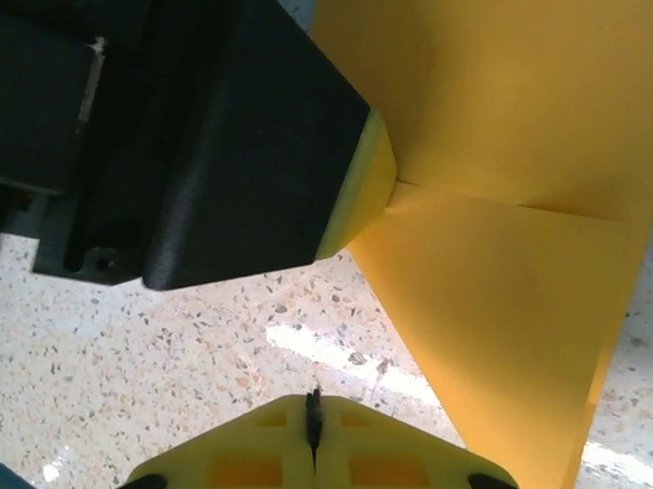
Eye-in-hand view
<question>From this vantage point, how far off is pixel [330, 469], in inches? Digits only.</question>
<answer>2.5</answer>
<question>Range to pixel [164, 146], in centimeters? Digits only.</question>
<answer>8.9</answer>
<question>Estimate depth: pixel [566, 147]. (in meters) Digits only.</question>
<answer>0.121</answer>
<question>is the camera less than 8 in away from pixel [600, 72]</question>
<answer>Yes</answer>
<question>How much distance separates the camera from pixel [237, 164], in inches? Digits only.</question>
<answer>3.5</answer>
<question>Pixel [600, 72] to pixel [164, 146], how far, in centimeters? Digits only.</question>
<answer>10.2</answer>
